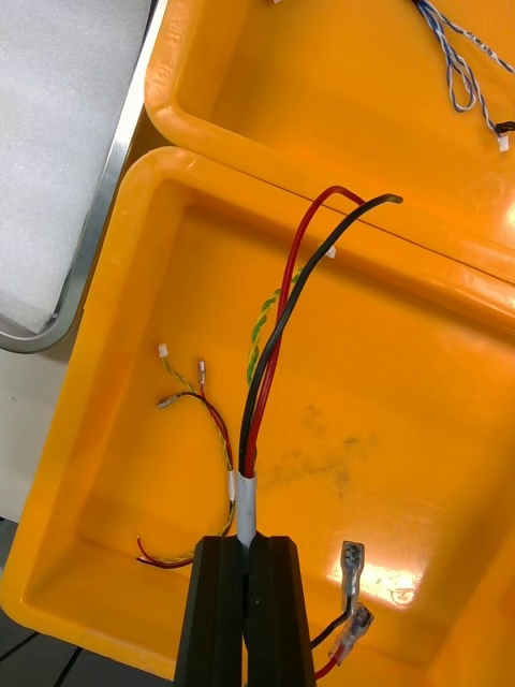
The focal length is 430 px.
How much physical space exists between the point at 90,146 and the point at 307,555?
0.321 m

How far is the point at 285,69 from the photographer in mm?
248

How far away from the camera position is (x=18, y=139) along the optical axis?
0.260m

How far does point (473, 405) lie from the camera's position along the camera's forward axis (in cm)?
28.8

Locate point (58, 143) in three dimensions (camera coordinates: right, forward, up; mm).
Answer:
(-117, 259, 123)

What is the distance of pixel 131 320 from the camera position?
0.254 metres

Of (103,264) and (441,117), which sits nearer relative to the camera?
(103,264)

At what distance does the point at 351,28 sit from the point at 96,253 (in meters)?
0.199

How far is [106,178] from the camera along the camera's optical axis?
0.788ft

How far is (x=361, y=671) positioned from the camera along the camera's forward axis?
0.318m

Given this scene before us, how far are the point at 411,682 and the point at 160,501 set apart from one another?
0.788ft

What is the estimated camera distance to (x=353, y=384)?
0.945ft

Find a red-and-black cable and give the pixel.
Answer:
(274, 355)

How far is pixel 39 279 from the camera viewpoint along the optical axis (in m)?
0.278

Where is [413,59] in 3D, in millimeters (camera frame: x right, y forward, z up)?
(96, 244, 165)

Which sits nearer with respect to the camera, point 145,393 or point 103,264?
point 103,264

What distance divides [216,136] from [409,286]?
0.129 m

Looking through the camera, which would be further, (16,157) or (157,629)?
(157,629)
